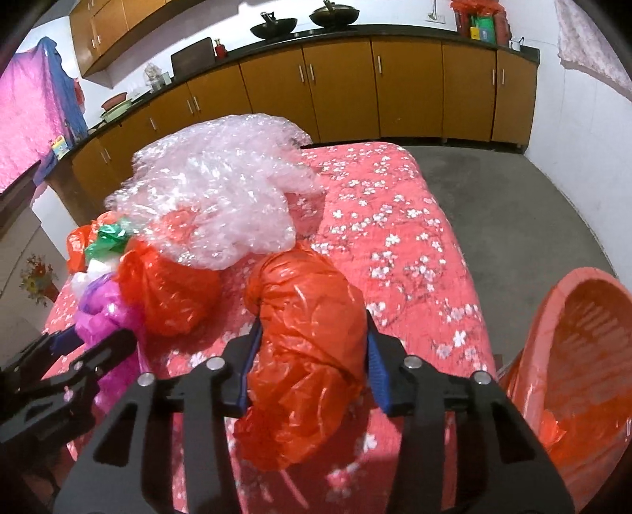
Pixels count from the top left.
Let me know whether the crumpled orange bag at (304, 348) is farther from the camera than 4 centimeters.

Yep

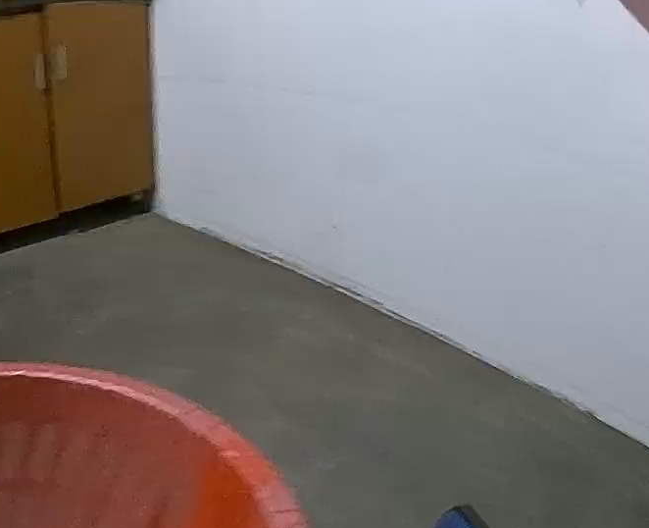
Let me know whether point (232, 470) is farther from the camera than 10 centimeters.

Yep

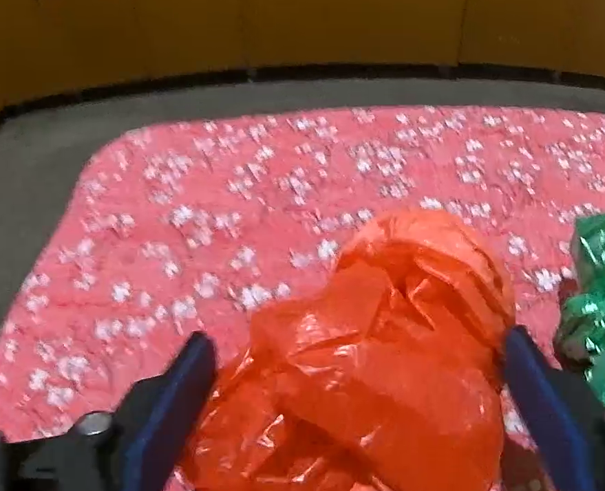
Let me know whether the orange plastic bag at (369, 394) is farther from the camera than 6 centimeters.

Yep

